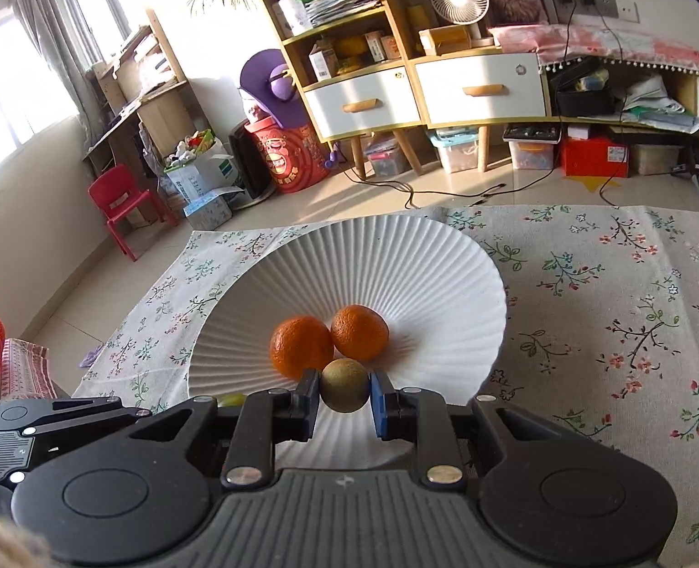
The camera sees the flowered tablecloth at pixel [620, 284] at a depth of 7.3 inches.
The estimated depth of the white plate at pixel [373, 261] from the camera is 10.4 inches.
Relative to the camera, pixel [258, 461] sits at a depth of 2.3 inches.
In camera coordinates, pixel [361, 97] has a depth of 38.1 inches.
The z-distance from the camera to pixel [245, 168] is 51.3 inches.
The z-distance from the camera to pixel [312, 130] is 50.9 inches.
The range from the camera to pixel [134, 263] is 60.4 inches.
